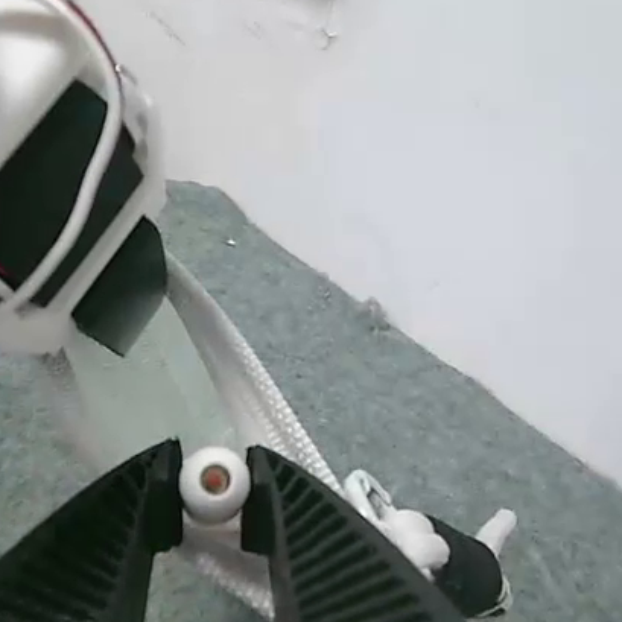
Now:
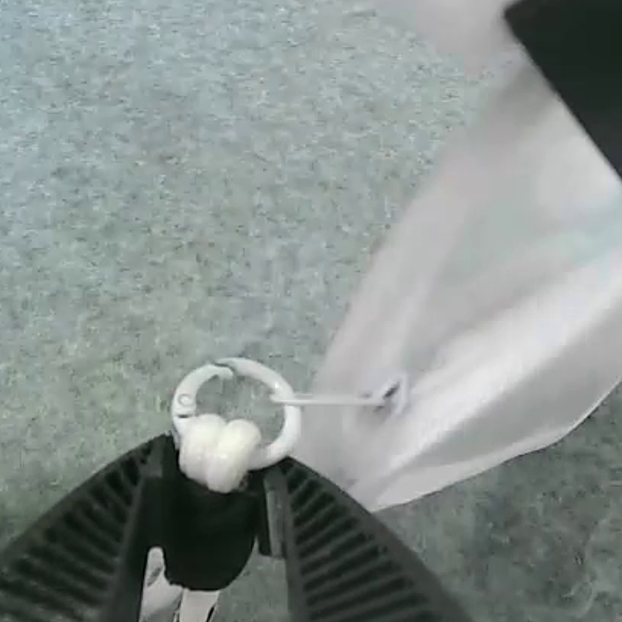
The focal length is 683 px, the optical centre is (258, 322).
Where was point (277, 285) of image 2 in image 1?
out of view
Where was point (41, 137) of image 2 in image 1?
out of view
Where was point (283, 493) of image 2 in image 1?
on the gripper
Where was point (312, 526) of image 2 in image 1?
on the gripper
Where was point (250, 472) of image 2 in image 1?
moved
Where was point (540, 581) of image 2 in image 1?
out of view
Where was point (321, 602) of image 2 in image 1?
on the gripper
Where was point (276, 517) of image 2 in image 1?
on the gripper
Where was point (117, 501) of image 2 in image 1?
on the gripper
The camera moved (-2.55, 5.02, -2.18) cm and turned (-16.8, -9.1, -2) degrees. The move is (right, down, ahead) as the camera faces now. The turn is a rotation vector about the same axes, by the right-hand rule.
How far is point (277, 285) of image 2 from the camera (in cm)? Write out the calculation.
In image 1: out of view, so can't triangulate
Estimated depth ≈ 30.8 cm
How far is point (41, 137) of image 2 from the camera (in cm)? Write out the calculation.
In image 1: out of view, so can't triangulate
Estimated depth ≈ 35.0 cm
